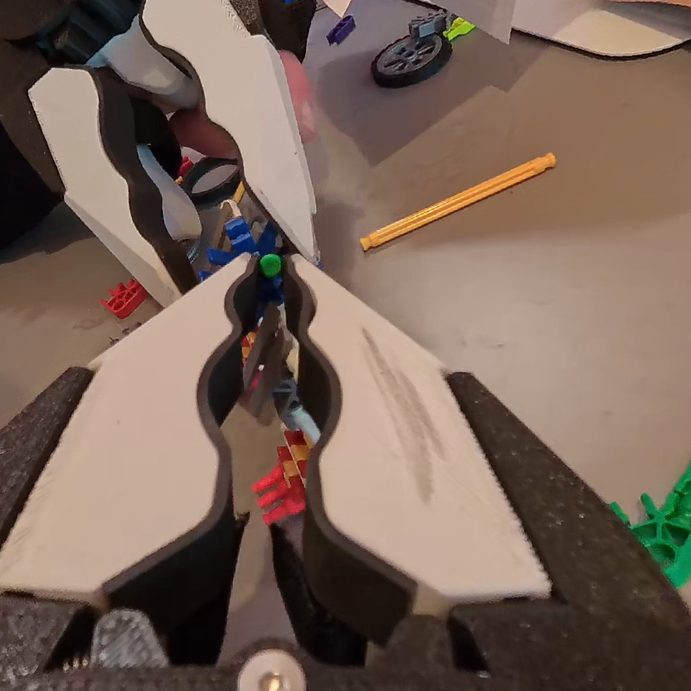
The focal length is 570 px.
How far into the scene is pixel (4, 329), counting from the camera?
about 0.330 metres
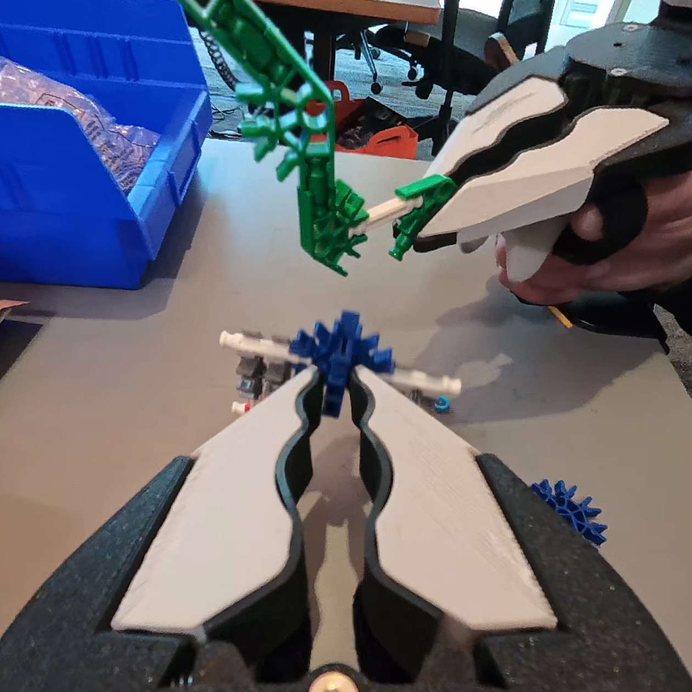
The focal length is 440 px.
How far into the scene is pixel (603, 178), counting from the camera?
about 0.171 metres
